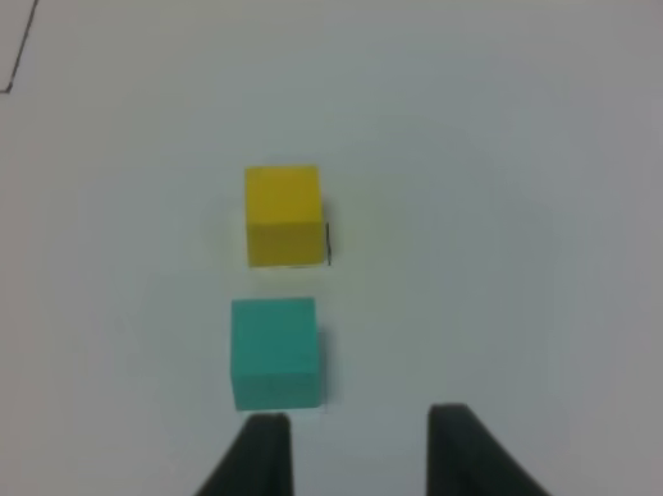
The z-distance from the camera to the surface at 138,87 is 51.5 centimeters.
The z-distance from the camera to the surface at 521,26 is 57.5 centimeters.
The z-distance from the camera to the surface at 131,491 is 34.9 centimeters.
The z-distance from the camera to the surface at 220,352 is 39.5 centimeters.
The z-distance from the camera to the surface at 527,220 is 45.9 centimeters.
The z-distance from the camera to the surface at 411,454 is 36.6 centimeters.
